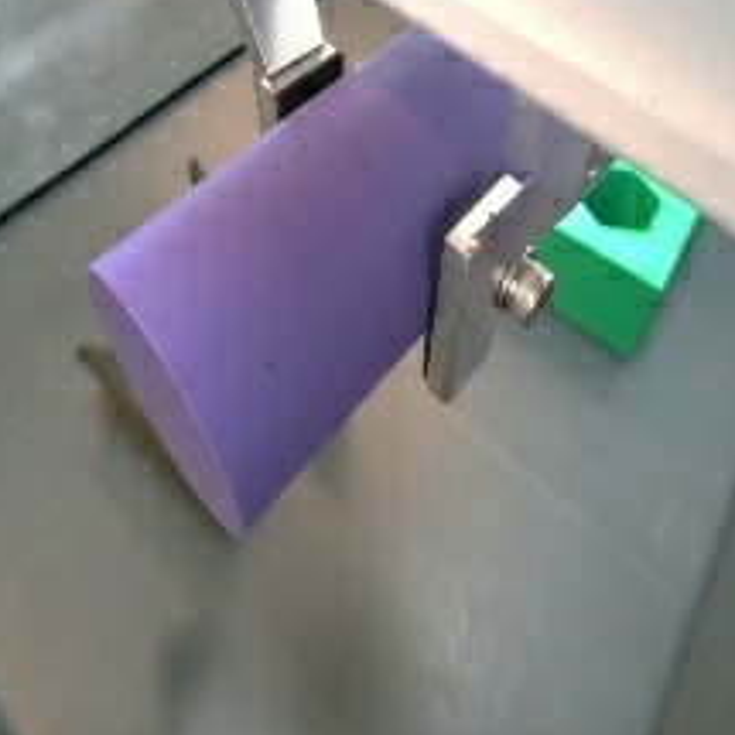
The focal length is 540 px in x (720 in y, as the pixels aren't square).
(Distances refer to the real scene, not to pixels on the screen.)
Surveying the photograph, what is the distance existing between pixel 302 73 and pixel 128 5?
42.9 cm

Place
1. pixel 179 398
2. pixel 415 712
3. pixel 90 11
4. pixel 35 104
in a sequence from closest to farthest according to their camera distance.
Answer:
pixel 179 398, pixel 415 712, pixel 35 104, pixel 90 11

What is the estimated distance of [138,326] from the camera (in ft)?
0.302

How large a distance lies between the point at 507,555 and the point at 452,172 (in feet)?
0.667

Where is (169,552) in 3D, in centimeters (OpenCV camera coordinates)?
(-10.8, 7.5, 28.4)

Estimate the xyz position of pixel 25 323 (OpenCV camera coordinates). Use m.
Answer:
(-0.239, -0.023, 0.364)

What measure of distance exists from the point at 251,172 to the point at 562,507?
245mm

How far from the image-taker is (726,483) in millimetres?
304

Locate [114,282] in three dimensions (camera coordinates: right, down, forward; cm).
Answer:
(-4.6, -1.2, 9.5)

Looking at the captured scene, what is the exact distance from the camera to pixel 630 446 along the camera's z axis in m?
0.316

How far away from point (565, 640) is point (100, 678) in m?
0.229

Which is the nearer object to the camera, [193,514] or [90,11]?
[193,514]

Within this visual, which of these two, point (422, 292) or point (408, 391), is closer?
point (422, 292)

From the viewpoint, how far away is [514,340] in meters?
0.356

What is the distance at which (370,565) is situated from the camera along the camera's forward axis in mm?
281

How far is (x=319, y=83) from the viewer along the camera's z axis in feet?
0.462

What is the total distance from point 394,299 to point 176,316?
0.045 meters

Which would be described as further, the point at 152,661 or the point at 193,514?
the point at 193,514

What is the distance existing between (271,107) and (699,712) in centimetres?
25.2

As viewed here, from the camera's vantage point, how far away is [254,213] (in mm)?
104

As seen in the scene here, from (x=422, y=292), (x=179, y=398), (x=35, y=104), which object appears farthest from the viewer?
(x=35, y=104)

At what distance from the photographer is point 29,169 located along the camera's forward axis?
0.418 meters

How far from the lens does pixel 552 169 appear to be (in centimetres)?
10.2
